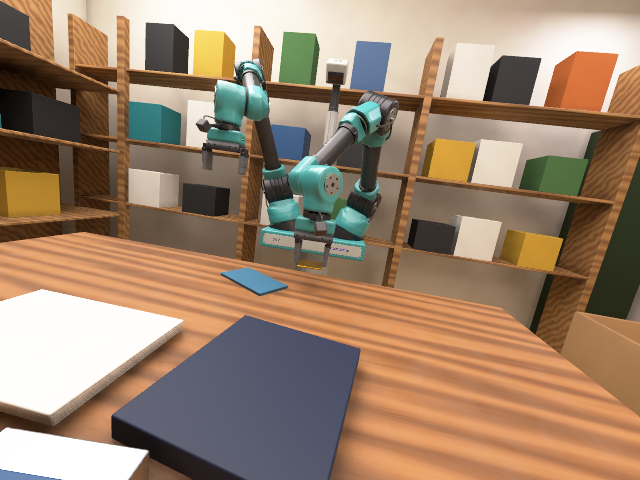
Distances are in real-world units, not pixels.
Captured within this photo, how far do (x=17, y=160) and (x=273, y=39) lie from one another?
1.733 metres

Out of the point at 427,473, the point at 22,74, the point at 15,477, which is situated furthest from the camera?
the point at 22,74

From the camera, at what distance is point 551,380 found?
0.423 m

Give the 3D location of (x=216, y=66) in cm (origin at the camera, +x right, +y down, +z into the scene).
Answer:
(-59.2, -99.2, 148.1)

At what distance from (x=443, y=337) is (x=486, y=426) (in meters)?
0.208

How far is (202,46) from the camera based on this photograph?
1.474m

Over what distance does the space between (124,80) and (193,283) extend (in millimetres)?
1665

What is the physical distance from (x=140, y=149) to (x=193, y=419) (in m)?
2.360

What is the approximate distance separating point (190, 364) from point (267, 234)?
883mm

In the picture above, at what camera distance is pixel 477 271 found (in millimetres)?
1799

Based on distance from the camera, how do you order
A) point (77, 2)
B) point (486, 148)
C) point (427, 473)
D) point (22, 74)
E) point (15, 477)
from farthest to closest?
point (77, 2) → point (22, 74) → point (486, 148) → point (427, 473) → point (15, 477)

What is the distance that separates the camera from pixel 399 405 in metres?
0.326

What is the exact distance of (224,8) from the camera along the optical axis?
1.760 meters

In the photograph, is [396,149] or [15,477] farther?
[396,149]

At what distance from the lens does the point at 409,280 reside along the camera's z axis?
1.879 meters

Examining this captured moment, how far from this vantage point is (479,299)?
71.97 inches

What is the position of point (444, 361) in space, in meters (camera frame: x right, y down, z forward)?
(0.208, 0.203, 0.433)

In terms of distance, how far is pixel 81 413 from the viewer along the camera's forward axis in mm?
259

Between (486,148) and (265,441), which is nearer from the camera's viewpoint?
(265,441)

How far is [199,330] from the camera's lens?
0.423 meters

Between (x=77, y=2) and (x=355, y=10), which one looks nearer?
(x=355, y=10)

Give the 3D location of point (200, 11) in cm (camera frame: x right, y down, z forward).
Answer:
(-82.4, -157.6, 178.6)

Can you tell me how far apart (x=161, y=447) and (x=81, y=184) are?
217.5 centimetres
